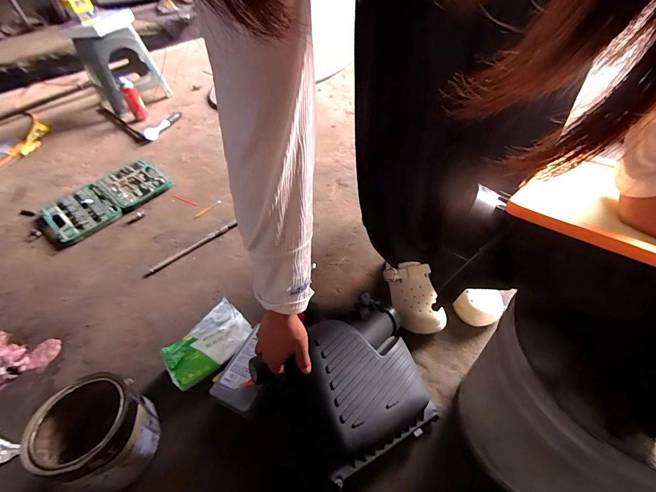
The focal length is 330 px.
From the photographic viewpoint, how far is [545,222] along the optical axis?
0.294 meters

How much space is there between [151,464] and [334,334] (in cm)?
43.2

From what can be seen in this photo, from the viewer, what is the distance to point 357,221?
1.032 meters

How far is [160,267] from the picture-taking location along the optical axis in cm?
96.0

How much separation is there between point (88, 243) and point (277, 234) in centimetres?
98.8

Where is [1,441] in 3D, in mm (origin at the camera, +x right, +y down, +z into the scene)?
(-667, 399, 675)

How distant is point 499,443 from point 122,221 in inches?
46.39

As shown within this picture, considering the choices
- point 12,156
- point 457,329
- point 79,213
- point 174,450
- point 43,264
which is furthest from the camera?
point 12,156

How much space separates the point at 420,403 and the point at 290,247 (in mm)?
398

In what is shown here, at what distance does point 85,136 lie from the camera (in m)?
1.563

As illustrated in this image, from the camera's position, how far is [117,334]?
0.837 metres

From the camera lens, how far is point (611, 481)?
32.9 centimetres

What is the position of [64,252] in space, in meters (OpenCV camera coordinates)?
(-0.814, 0.021, 1.033)

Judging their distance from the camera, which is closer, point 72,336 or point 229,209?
point 72,336

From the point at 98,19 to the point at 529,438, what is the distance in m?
2.066

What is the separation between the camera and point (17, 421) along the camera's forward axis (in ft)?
2.305

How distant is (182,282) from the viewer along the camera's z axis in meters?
0.926

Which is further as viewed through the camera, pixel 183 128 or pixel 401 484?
pixel 183 128

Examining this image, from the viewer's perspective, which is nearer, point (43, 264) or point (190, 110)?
point (43, 264)

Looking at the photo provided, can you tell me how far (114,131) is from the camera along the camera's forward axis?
154.5 cm

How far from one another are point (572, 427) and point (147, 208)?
124.0 cm

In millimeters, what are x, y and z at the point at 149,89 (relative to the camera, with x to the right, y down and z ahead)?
(-899, -788, 1697)

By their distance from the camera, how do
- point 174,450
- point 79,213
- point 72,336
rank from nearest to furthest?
point 174,450 → point 72,336 → point 79,213
